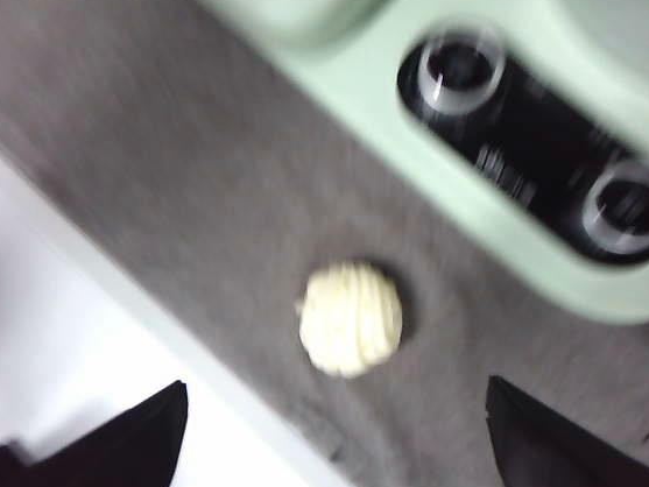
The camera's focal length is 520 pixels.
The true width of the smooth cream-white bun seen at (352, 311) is 0.050 metres.
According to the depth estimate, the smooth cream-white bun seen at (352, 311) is 0.256 metres from the camera.
